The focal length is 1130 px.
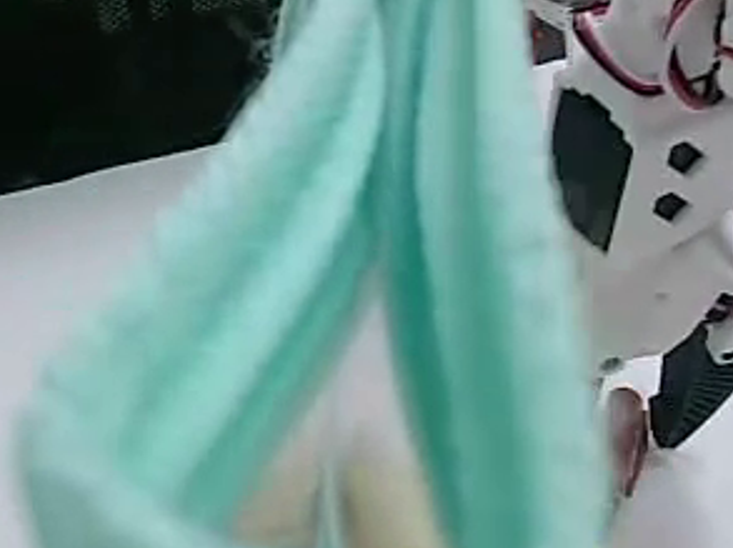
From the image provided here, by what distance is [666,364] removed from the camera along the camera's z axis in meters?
0.326

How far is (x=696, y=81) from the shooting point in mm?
240

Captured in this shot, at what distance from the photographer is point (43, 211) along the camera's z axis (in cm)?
48.5

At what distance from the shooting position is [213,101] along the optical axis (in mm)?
648

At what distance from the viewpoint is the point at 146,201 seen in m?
0.486

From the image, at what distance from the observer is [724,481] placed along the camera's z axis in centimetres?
34.1

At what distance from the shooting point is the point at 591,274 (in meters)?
0.275

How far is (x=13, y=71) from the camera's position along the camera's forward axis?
60.1 centimetres

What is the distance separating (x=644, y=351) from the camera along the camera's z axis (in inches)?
11.52
